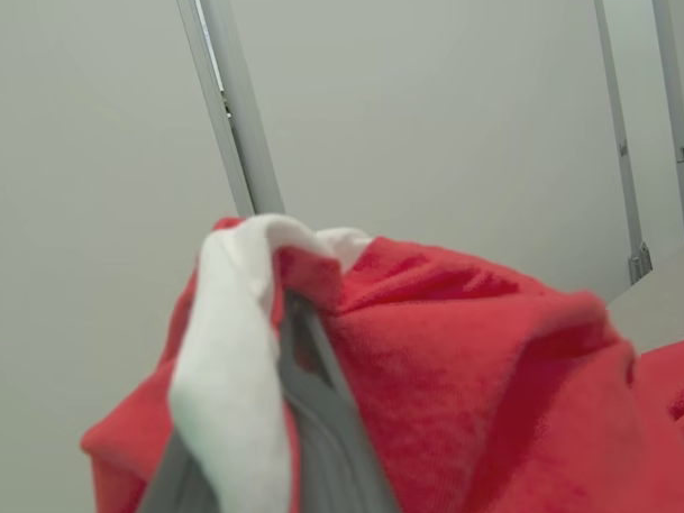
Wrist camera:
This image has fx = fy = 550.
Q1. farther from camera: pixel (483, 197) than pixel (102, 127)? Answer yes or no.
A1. yes

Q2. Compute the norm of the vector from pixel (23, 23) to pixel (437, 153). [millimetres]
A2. 678 mm

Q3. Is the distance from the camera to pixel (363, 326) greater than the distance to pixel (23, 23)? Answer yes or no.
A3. no

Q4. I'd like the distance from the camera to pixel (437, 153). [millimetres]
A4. 997 mm

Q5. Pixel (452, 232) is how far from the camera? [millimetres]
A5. 1024 mm

